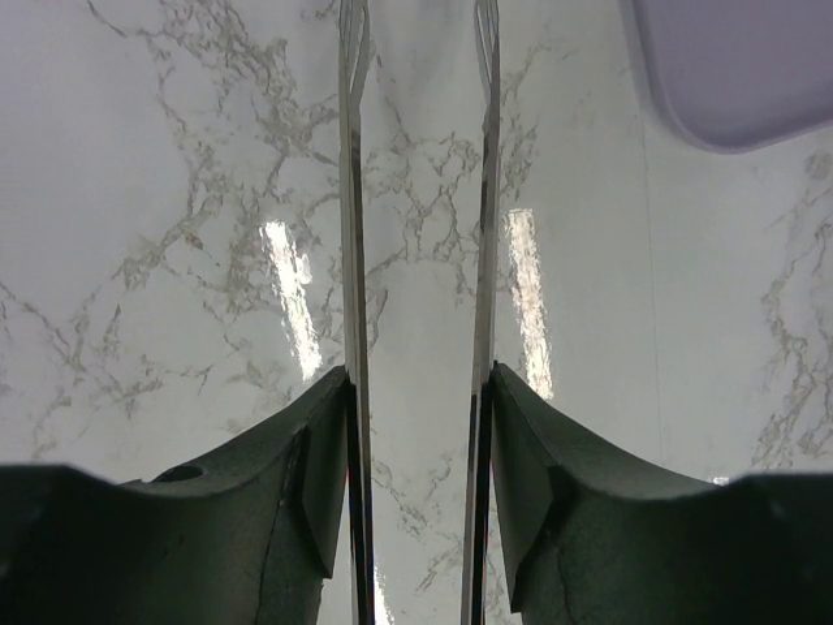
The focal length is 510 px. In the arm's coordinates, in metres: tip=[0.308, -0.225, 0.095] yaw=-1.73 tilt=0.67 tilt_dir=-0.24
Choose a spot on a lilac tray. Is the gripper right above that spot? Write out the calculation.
Lilac tray: at (738, 68)
Spot straight below the gripper: (408, 316)
Error right in the image ≈ 0.140 m
Error up in the image ≈ 0.106 m
Image right, in the arm's axes = (cos(yaw), sin(yaw)) = (cos(-1.73), sin(-1.73)) = (-0.159, -0.987)
Image up, in the arm's axes = (-sin(yaw), cos(yaw)) = (0.987, -0.159)
Move = error right × image right + error up × image up = 0.140 × (-0.159, -0.987) + 0.106 × (0.987, -0.159) = (0.082, -0.155) m
Target = tip + move = (0.308, -0.225) + (0.082, -0.155) = (0.390, -0.380) m
Length of the move = √(0.082² + (-0.155)²) = 0.175 m
Lined up (within 0.02 m)? 0.175 ≥ 0.02, so no
